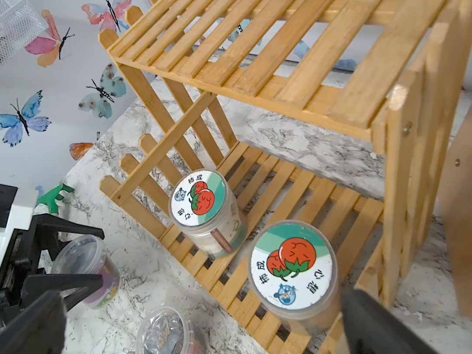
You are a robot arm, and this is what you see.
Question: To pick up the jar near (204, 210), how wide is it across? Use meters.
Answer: 0.077m

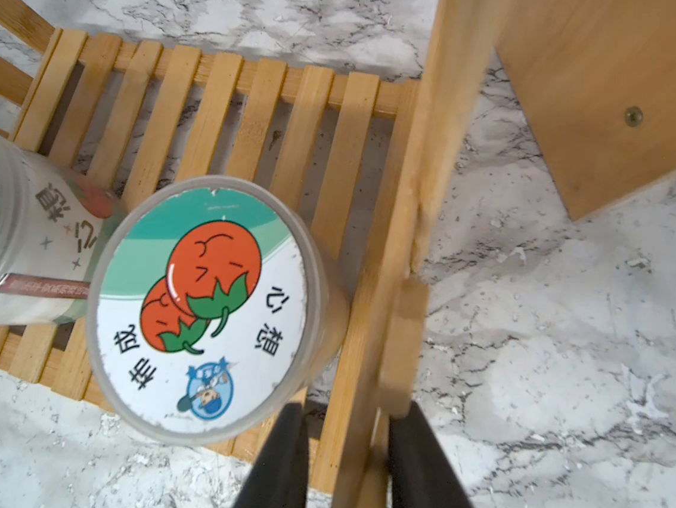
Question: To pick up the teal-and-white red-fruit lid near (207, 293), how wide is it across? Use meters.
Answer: 0.076m

